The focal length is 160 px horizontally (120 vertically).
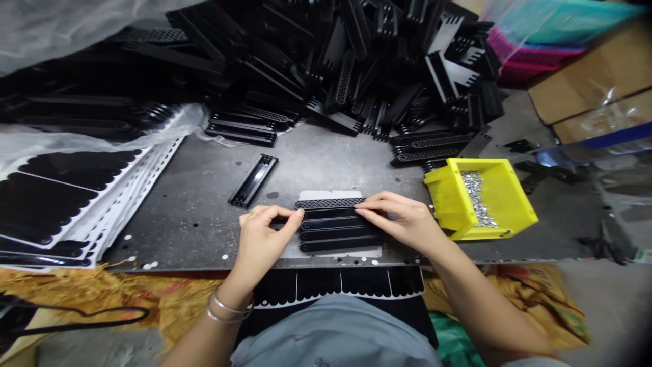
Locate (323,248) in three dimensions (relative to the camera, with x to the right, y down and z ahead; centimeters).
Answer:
(0.5, 13.0, 25.2)

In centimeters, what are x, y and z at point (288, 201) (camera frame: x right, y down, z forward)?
(-5.8, 4.2, 30.0)

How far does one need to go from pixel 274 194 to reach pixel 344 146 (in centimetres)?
20.2

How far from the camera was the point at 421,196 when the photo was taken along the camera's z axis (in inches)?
12.98

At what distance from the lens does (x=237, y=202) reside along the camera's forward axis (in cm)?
27.8

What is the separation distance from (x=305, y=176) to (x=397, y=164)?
7.96 inches

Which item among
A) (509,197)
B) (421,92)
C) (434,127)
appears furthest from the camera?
(434,127)

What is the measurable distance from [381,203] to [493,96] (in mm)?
423

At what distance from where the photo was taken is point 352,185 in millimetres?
325

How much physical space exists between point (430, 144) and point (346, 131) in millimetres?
175

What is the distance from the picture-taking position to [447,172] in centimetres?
27.9

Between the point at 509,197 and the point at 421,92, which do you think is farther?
the point at 421,92

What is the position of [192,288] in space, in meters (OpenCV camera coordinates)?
(-0.261, 0.280, 0.330)

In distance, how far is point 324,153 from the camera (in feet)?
1.124

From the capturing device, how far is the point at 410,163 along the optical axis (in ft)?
1.147

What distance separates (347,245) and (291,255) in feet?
0.319

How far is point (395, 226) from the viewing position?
0.224 m

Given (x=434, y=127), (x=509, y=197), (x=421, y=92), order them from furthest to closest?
1. (x=434, y=127)
2. (x=421, y=92)
3. (x=509, y=197)

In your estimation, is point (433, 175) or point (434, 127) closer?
point (433, 175)

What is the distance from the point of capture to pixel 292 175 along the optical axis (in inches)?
12.55

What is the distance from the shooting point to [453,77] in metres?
0.314

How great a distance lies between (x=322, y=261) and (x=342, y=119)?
36.1cm
